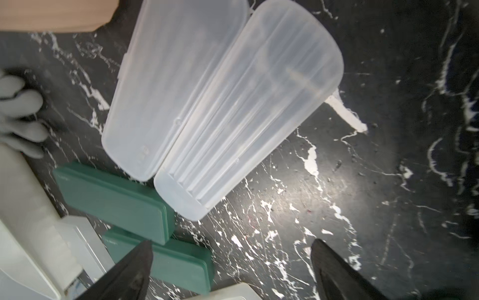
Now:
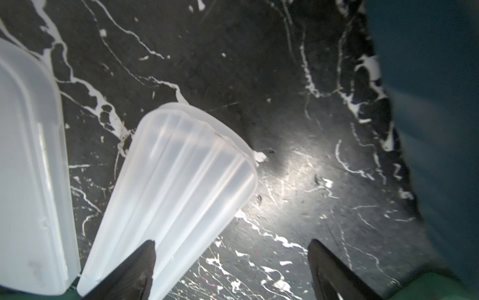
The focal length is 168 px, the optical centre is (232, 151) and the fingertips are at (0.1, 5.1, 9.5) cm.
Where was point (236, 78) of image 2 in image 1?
[381, 53]
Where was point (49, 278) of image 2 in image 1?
[148, 163]
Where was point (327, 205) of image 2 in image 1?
[394, 193]
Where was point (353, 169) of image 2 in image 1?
[437, 169]
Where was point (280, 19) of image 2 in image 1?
[447, 18]
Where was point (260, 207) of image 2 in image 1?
[335, 172]
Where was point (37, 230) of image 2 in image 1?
[169, 122]
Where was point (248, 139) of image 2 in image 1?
[361, 108]
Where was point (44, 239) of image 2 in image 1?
[168, 131]
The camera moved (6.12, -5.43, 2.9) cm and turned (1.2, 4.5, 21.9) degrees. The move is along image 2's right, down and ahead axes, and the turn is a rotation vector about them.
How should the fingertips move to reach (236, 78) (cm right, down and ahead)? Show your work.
In image 1: (381, 53)
Lens distortion: small
Corrected for the turn = (381, 53) rotated by (-1.2, -4.5, -21.9) degrees = (315, 20)
Disparity in x = 315 − 236 = 79 px
Pixels from centre = 315 − 232 = 83 px
Depth = (focal length × move right − pixels from centre × move ahead) / disparity = (168 × 6.12 − 83 × 2.9) / 79 = (1028.16 − 240.7) / 79 = 787.46 / 79 = 10.0 cm
Right of the camera ≈ 0.2 cm
Down from the camera ≈ -4.1 cm
Offset = (right, down, depth) − fingertips = (0.2, -4.1, 10.0) − (0.1, 5.1, 9.5) = (0.1, -9.2, 0.5) cm
Between the fingers? no
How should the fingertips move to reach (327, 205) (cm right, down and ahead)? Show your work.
In image 1: (394, 193)
Lens distortion: small
Corrected for the turn = (394, 193) rotated by (-1.2, -4.5, -21.9) degrees = (375, 137)
Disparity in y = 137 − 205 = -68 px
Pixels from centre = 137 − 151 = -14 px
Depth = (focal length × move down − pixels from centre × move ahead) / disparity = (168 × (-5.43) − (-14) × 2.9) / (-68) = (-912.24 − (-40.6)) / (-68) = -871.64 / (-68) = 12.8 cm
Right of the camera ≈ 7.2 cm
Down from the camera ≈ 3.8 cm
Offset = (right, down, depth) − fingertips = (7.2, 3.8, 12.8) − (0.1, 5.1, 9.5) = (7.1, -1.3, 3.3) cm
Between the fingers? no
